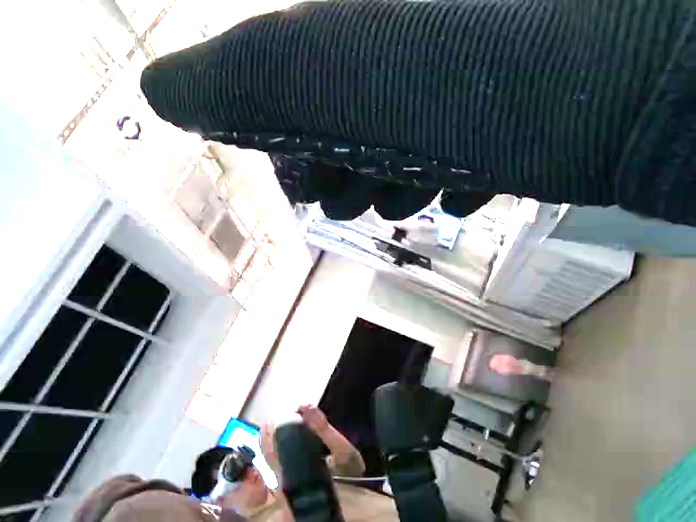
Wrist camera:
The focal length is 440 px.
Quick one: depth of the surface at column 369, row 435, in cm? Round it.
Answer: 369 cm
